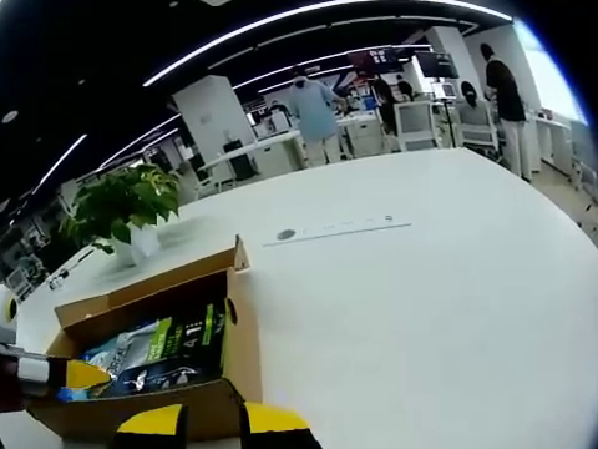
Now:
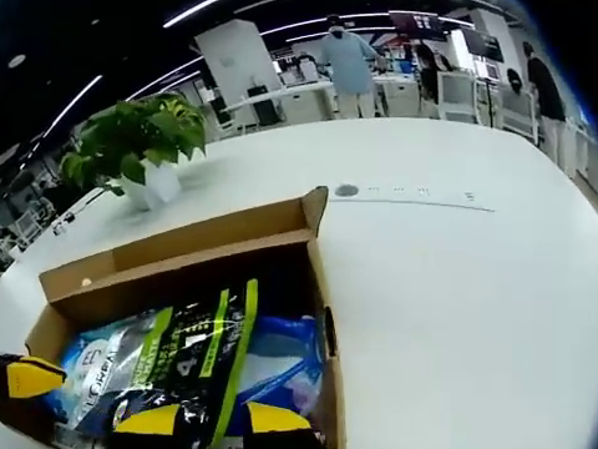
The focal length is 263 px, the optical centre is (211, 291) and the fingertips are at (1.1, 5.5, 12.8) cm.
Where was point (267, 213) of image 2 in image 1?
[214, 258]
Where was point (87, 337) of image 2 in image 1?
[91, 353]
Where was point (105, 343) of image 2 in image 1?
[107, 354]
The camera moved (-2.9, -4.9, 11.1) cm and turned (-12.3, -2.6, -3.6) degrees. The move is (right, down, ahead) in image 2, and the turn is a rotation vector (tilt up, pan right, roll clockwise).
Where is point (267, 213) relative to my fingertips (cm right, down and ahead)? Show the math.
Same point in image 1: (214, 258)
Lens distortion: too large to triangulate
Estimated depth ~ 30.7 cm
Right of the camera ~ 6.8 cm
Down from the camera ~ -9.5 cm
Offset = (right, down, depth) - fingertips = (6.8, -9.5, 30.7) - (1.1, 5.5, 12.8) = (5.7, -15.0, 17.9) cm
Between the fingers? no
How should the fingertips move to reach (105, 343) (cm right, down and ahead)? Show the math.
Same point in image 1: (107, 354)
Lens distortion: small
Corrected for the turn = (107, 354) rotated by (12.3, 2.6, 3.6) degrees = (121, 290)
Shift in y = 290 - 343 = -53 px
Pixels from centre = 290 - 291 = -1 px
Depth = (focal length * move down - pixels from centre * move ahead) / shift = (263 * (-4.9) - (-1) * 11.1) / (-53) = (-1288.7 - (-11.1)) / (-53) = -1277.6 / (-53) = 24.1 cm
Right of the camera ~ -10.5 cm
Down from the camera ~ 5.2 cm
Offset = (right, down, depth) - fingertips = (-10.5, 5.2, 24.1) - (1.1, 5.5, 12.8) = (-11.6, -0.3, 11.3) cm
Between the fingers? no
